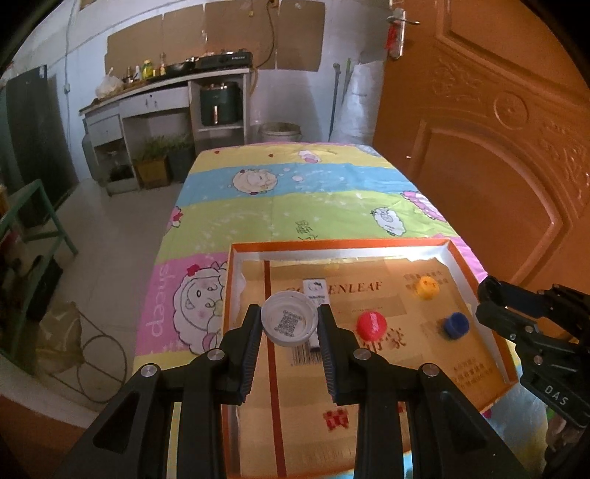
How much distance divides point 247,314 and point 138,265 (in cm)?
110.7

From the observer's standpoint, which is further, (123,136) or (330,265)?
(123,136)

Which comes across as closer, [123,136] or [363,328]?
[363,328]

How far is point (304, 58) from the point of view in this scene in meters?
1.255

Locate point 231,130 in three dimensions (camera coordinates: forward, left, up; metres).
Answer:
(1.280, 0.387, 0.784)

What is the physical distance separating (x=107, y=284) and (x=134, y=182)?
2.870 feet

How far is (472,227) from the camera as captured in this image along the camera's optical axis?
0.459 meters

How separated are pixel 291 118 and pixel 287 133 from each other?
43.3 cm

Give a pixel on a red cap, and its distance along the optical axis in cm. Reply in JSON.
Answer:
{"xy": [371, 325], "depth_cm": 20.1}

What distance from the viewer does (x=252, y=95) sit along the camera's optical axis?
1.436 m

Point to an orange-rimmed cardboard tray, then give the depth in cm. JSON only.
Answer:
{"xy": [339, 246], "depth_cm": 26.3}

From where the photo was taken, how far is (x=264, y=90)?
141.7cm

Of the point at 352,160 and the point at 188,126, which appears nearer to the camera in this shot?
the point at 352,160

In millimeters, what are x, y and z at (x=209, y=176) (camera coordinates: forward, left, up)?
(434, 170, 158)

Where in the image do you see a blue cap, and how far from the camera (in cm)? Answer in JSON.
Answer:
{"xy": [455, 326], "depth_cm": 19.7}

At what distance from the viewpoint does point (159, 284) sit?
0.794 feet

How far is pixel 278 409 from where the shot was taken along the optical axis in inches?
6.04

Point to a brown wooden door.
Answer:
(498, 147)

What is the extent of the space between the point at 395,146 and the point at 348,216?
46.2cm

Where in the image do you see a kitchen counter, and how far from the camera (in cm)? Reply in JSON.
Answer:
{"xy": [165, 92], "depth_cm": 92.1}

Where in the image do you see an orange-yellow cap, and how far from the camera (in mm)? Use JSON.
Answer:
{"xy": [426, 286], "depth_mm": 238}

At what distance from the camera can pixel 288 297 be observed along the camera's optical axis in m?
0.121

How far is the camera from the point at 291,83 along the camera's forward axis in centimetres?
140.6
